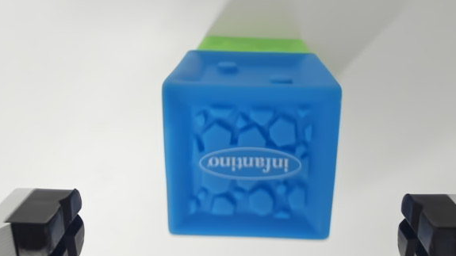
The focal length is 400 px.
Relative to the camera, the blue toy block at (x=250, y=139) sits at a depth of 12.6 cm.
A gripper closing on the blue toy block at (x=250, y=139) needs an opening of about 5.3 cm.
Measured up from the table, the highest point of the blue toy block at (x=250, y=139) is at 10.1 cm.
